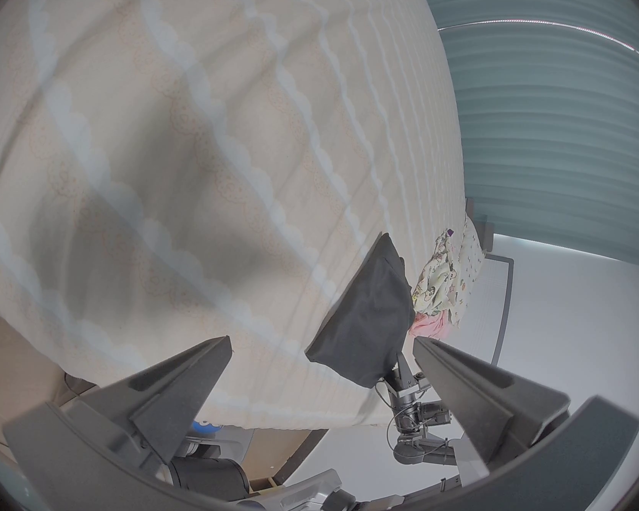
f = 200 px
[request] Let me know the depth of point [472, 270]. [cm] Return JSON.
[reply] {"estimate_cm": 122.8}
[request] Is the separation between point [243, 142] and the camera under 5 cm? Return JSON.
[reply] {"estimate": false}
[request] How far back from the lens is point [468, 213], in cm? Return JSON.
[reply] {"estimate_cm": 143.8}
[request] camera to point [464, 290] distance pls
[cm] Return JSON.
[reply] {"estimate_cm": 106.3}
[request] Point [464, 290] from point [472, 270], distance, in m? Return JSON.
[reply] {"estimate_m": 0.291}
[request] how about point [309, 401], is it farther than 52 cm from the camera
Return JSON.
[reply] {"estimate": false}
